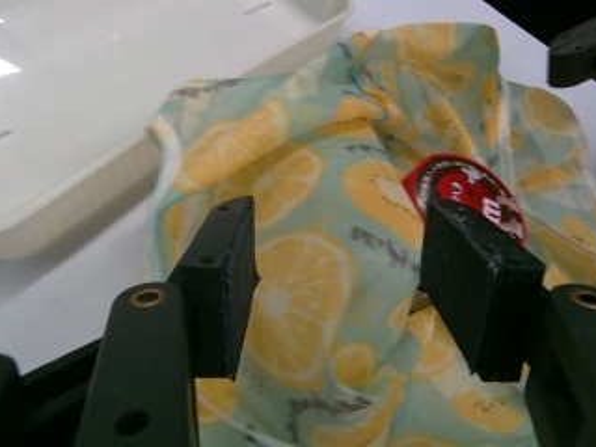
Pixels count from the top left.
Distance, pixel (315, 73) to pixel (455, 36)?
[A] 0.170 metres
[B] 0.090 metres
B

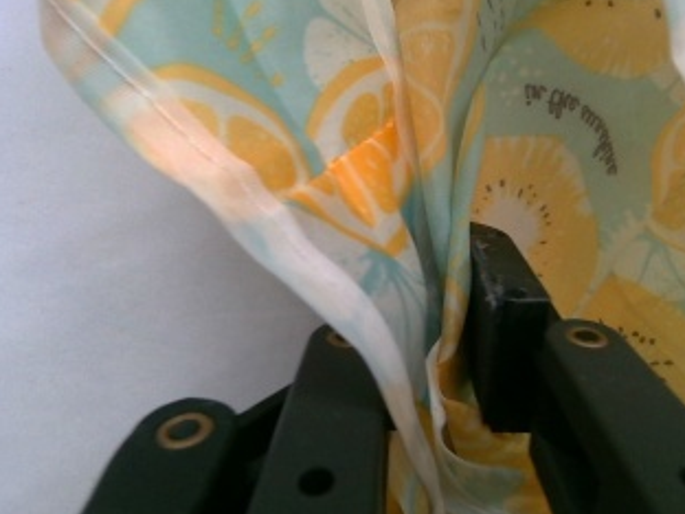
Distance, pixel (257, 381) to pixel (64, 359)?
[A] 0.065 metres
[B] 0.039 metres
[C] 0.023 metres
B

